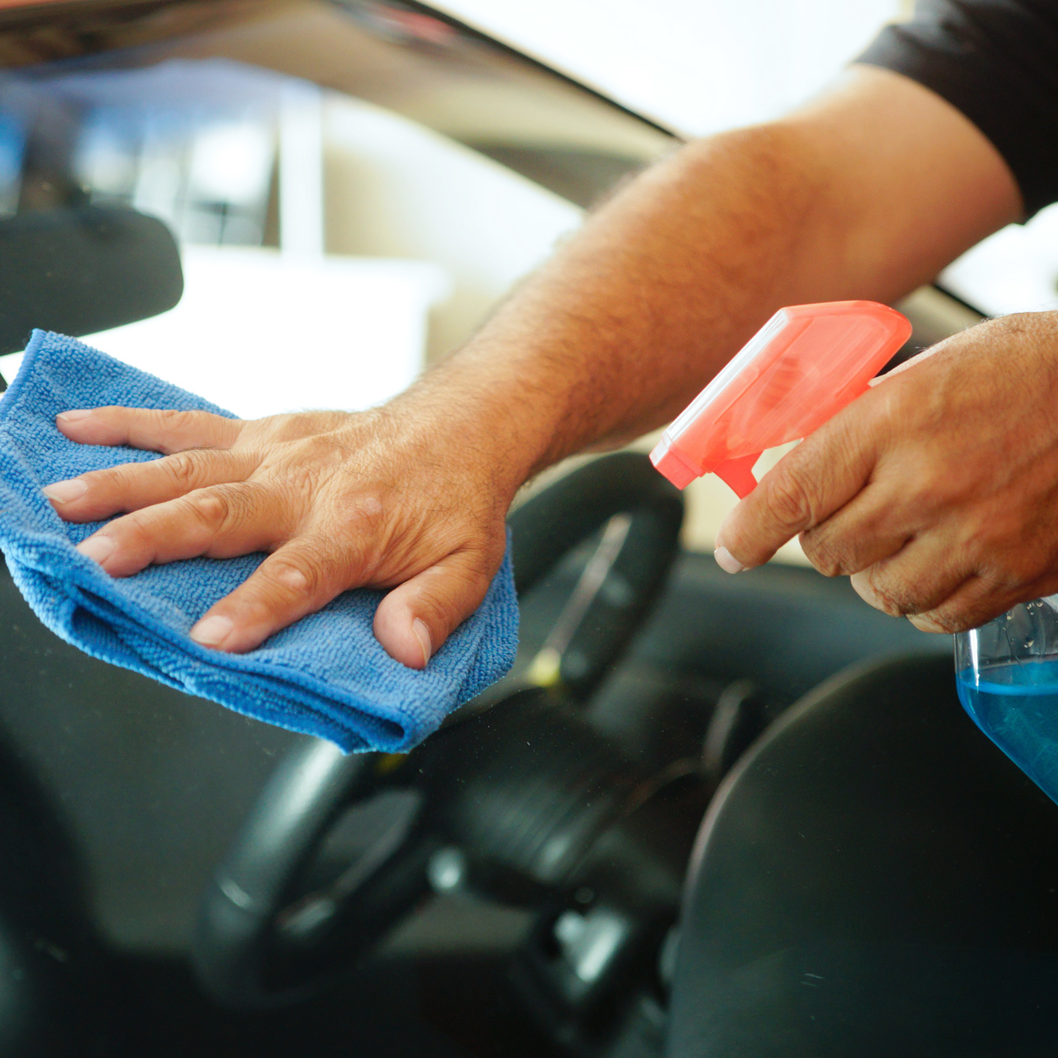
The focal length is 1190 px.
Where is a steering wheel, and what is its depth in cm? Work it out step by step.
Pixel: (426, 801)
Edge pixels: (231, 1006), (679, 496)
Size in pixels = √((679 - 231)² + (1006 - 496)²) = 679 px
Physical size ≈ 34.1 cm
Depth = focal length × physical size / size in pixels = 1190 × 34.1 / 679 = 59.8 cm
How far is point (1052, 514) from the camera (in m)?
0.647
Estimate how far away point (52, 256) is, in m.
0.812
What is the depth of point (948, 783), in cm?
66.3
